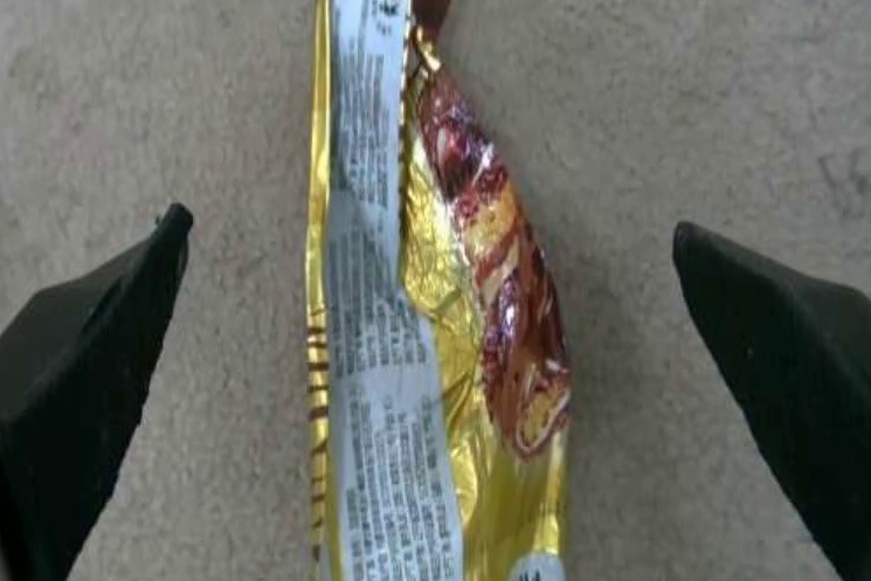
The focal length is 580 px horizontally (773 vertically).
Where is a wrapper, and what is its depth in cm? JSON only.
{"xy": [437, 359], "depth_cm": 14.9}
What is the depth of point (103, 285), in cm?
9.6
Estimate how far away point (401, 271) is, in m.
0.15
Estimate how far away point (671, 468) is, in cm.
14.5
